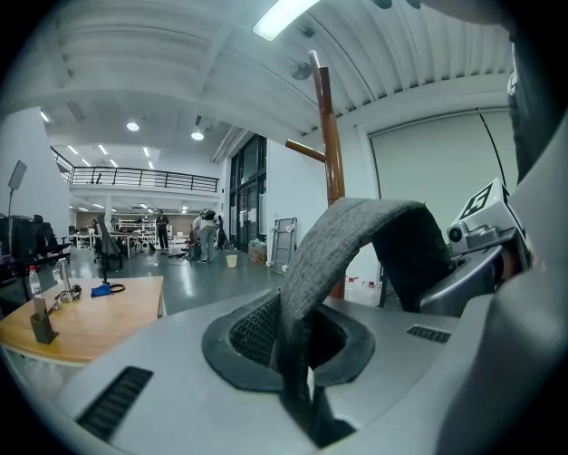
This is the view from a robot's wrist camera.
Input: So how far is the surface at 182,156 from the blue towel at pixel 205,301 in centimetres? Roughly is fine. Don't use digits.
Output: no blue towel in this image
